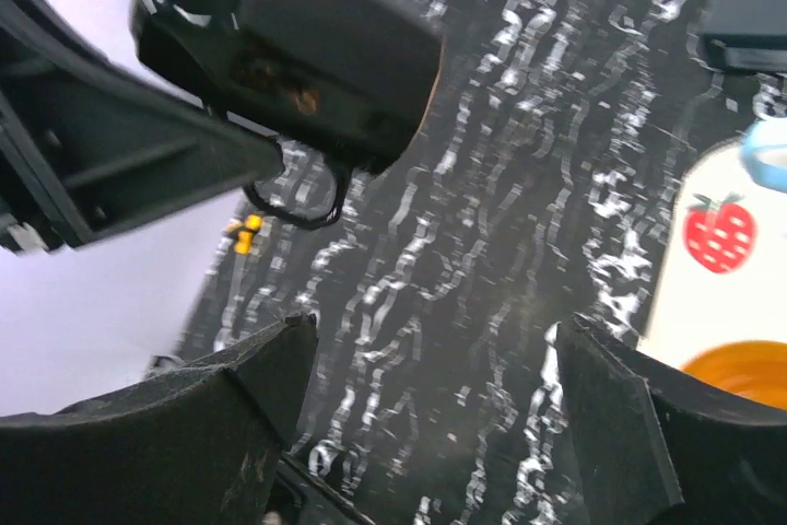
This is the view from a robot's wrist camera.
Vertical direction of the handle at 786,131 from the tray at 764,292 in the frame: up
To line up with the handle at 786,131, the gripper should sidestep right.
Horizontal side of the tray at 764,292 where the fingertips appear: left
